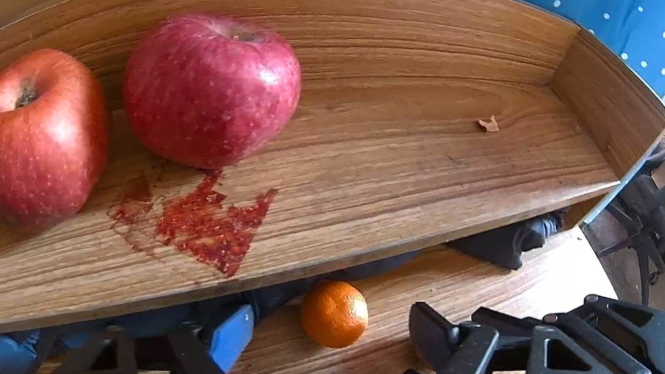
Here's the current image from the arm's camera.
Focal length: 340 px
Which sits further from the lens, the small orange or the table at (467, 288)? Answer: the table
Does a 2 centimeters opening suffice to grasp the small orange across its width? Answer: no
